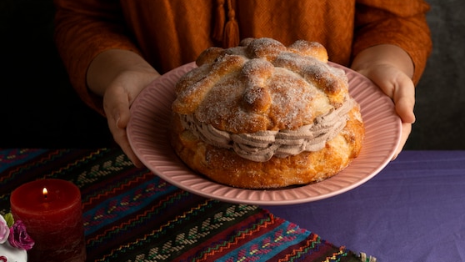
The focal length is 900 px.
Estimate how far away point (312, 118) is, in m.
0.84
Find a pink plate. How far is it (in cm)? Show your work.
Location: (189, 180)
Edge pixels: (129, 140), (397, 148)
Size in the image = sqrt((397 - 129)**2 + (148 - 140)**2) = 268 px
Physical size ~ 26.5 cm
Depth = focal length * physical size / size in the image = 900 * 26.5 / 268 = 89.0 cm
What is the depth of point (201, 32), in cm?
111.2
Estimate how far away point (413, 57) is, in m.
1.10
